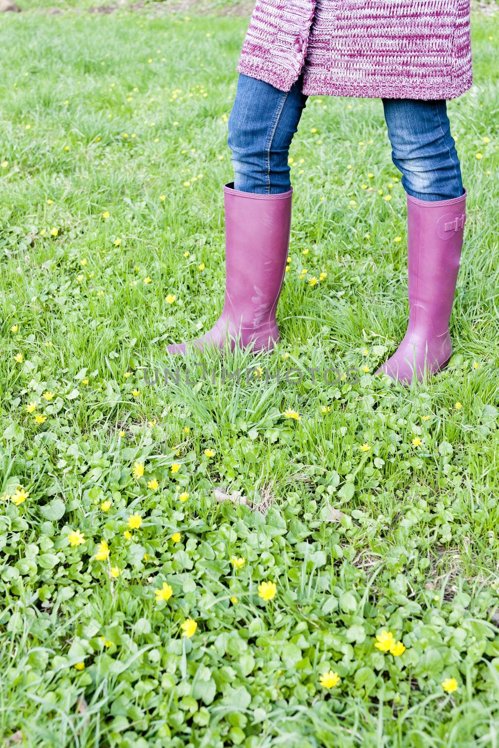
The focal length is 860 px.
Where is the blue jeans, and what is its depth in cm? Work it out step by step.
Location: (281, 119)
Endpoints: (229, 130), (456, 153)
Apparent size = √((456 − 229)² + (153 − 130)²) = 228 px
True size ≈ 44.6 cm
Distance = focal length × true size / apparent size = 860 × 44.6 / 228 = 168.2 cm
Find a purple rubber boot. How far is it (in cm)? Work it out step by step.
Location: (429, 286)
Endpoints: (408, 384), (444, 200)
Apparent size = √((444 − 408)² + (384 − 200)²) = 187 px
True size ≈ 39.2 cm
Distance = focal length × true size / apparent size = 860 × 39.2 / 187 = 180.3 cm
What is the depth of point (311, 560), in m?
1.462
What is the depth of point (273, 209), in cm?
179.3
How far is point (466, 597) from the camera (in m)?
1.407
